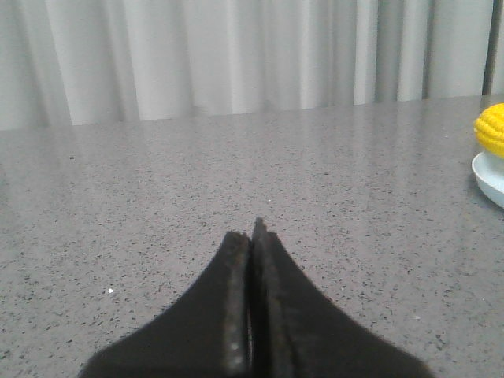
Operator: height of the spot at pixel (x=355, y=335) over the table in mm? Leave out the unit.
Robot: 111
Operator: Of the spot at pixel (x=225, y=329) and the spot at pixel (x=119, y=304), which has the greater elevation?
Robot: spot at pixel (x=225, y=329)
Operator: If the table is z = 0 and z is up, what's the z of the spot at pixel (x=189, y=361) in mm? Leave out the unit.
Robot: 117
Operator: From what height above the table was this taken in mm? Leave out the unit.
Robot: 162
